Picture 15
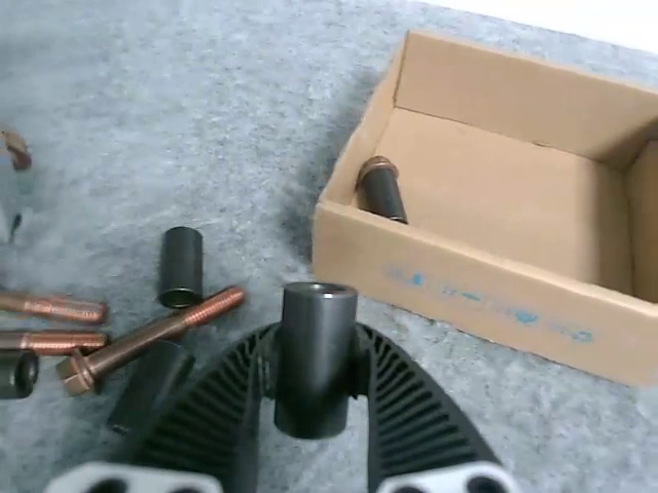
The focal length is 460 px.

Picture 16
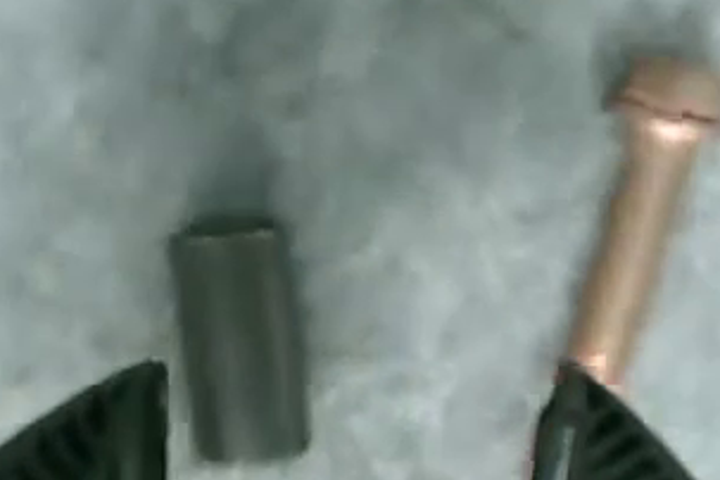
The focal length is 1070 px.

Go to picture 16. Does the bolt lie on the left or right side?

right

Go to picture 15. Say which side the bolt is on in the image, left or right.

left

